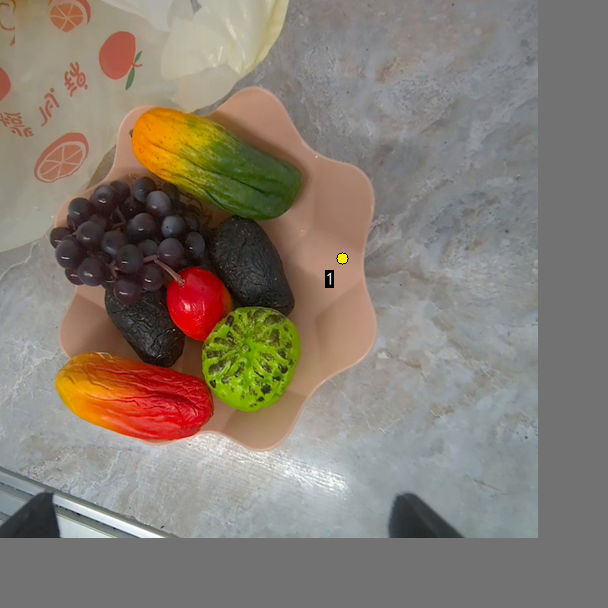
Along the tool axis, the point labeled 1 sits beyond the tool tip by 7.7in.
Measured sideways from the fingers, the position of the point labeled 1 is 3.3in to the right.
